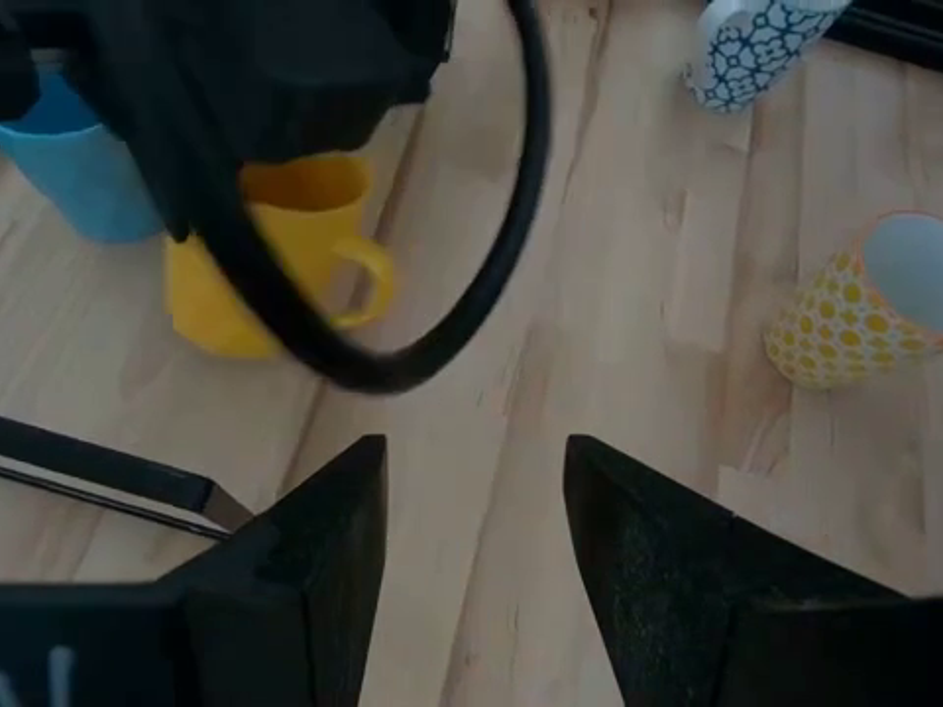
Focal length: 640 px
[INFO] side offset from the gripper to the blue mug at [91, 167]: 0.173 meters left
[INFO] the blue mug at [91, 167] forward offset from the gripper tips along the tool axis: 0.219 meters
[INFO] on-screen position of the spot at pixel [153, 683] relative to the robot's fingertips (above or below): below
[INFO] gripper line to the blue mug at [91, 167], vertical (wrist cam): 0.039 meters up
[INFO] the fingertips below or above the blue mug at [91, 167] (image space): below
